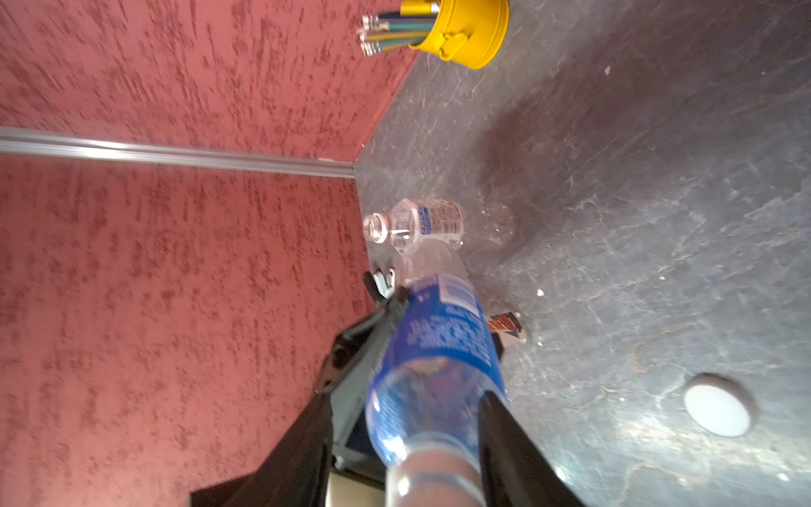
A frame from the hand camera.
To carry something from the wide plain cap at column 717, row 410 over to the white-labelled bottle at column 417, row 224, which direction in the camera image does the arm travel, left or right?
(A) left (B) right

A

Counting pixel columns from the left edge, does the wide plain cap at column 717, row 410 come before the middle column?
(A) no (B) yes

A

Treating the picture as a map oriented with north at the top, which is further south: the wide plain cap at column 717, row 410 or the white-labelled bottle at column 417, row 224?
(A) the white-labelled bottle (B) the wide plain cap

B

